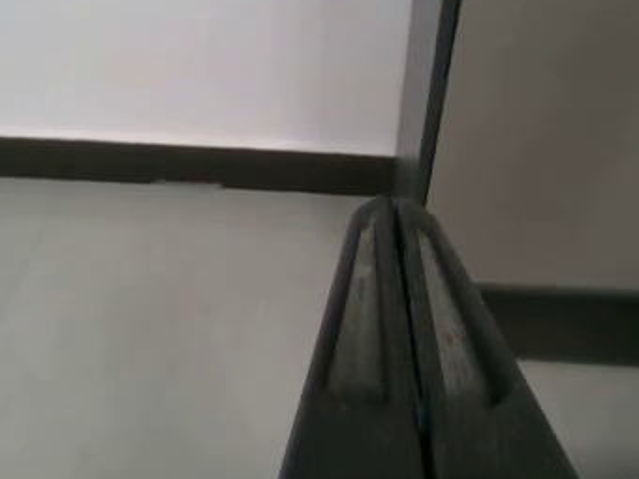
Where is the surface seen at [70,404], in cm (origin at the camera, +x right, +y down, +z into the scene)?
(-20.1, 13.3, 49.7)

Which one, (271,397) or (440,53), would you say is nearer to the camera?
(440,53)

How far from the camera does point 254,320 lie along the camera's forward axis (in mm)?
552

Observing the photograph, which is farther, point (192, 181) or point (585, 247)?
point (192, 181)

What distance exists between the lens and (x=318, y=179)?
0.640 m

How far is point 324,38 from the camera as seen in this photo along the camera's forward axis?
0.529 m

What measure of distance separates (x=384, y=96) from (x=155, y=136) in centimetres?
23.2

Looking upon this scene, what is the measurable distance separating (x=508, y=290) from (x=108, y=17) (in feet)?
1.308

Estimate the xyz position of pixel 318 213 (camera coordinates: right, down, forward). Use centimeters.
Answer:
(-0.1, -2.8, 63.7)

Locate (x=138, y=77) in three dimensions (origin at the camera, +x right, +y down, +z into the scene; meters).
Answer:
(-0.167, -0.149, 0.569)

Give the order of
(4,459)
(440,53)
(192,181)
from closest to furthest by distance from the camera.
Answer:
(440,53), (4,459), (192,181)

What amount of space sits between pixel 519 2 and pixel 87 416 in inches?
16.90

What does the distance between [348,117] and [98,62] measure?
0.233 m

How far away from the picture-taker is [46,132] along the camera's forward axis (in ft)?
2.042

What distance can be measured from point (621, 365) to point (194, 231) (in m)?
0.418

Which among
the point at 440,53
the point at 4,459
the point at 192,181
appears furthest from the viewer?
the point at 192,181

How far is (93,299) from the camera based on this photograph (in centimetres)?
56.5

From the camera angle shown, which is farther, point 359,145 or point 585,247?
point 359,145

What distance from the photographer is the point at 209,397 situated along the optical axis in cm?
50.3

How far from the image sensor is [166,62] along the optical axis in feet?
1.828

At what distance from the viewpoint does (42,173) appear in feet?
2.150

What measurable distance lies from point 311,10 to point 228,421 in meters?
0.343

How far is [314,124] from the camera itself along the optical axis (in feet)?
1.963
